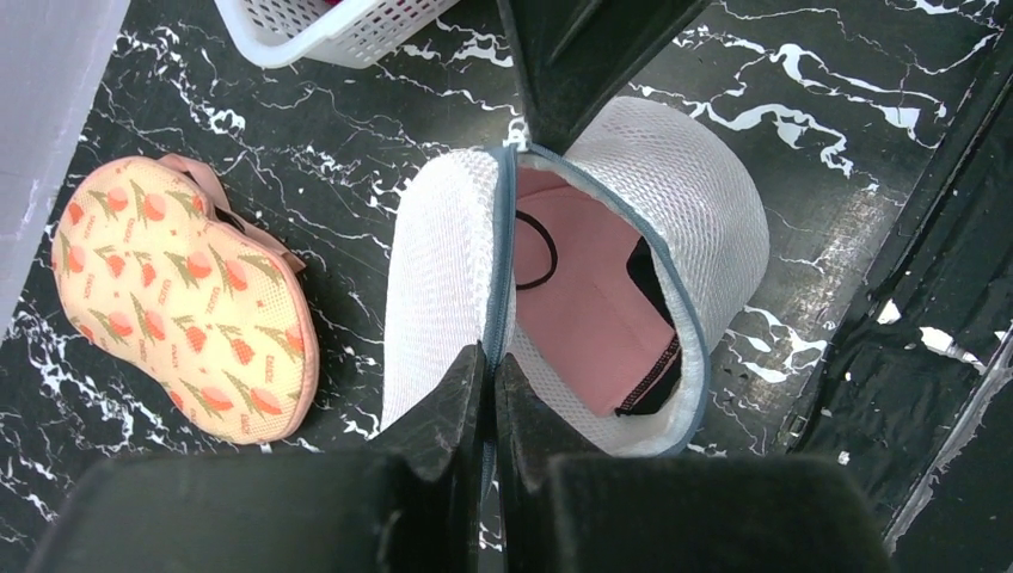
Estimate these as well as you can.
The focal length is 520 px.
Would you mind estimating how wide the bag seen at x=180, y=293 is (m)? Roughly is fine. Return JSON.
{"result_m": 0.16}

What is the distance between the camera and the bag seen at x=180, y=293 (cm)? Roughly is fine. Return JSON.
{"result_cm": 42}

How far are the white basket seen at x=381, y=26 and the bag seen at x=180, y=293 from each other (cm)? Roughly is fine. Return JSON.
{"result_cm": 27}

